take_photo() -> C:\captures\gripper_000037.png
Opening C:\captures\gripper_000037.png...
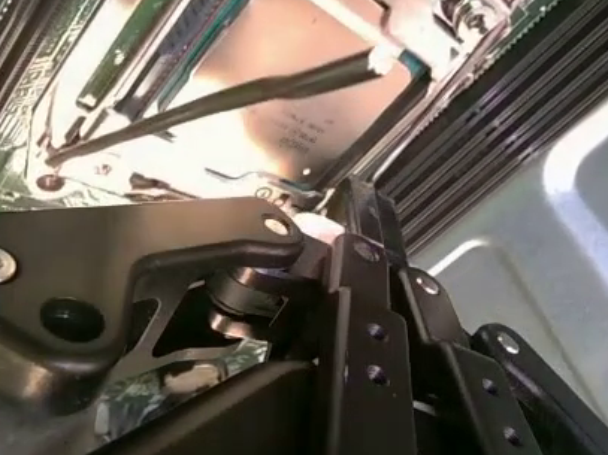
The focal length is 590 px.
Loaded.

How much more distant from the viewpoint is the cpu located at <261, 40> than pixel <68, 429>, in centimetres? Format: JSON {"answer_cm": 4.0}
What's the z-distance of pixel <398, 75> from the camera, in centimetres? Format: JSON {"answer_cm": 12.5}
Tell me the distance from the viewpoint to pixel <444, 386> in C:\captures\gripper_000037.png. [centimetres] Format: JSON {"answer_cm": 8.8}
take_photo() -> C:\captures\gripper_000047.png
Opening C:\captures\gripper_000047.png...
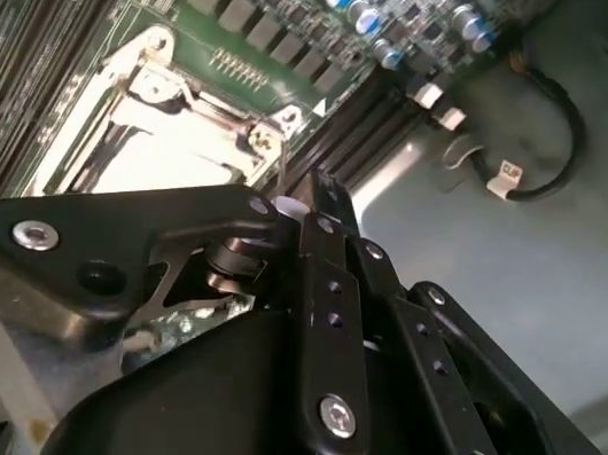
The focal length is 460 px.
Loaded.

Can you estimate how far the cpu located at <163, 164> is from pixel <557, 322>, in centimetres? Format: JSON {"answer_cm": 14.8}
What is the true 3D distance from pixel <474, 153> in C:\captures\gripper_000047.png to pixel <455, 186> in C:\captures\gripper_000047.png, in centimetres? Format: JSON {"answer_cm": 1.6}
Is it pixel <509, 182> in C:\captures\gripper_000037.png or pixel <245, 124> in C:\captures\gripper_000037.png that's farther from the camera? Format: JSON {"answer": "pixel <509, 182> in C:\\captures\\gripper_000037.png"}
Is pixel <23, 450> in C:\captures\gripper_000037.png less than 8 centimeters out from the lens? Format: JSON {"answer": true}
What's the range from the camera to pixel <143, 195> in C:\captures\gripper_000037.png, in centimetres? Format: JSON {"answer_cm": 13.5}
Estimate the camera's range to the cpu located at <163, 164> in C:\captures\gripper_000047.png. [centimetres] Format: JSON {"answer_cm": 16.2}
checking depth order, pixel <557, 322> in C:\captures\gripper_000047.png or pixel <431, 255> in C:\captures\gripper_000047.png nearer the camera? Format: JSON {"answer": "pixel <557, 322> in C:\\captures\\gripper_000047.png"}
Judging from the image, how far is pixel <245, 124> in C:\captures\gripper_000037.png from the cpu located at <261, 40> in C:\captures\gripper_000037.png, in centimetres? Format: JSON {"answer_cm": 1.9}
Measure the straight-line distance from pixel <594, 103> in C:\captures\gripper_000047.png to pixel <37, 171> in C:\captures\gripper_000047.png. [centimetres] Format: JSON {"answer_cm": 19.5}
